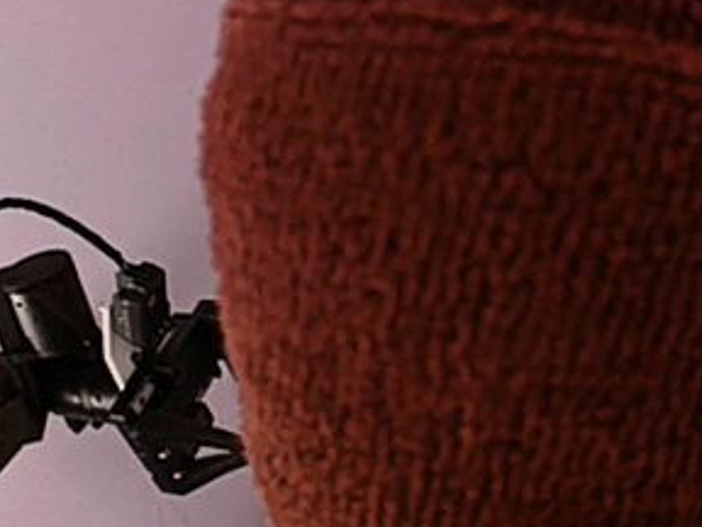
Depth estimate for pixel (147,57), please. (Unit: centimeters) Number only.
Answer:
89.7
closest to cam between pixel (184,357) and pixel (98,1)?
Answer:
pixel (184,357)
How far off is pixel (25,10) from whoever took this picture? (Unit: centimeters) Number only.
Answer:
85.5
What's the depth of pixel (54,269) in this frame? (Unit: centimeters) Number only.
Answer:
57.1
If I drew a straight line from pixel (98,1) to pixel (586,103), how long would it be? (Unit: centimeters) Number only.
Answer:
92.2
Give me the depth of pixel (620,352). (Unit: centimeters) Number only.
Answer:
5.0
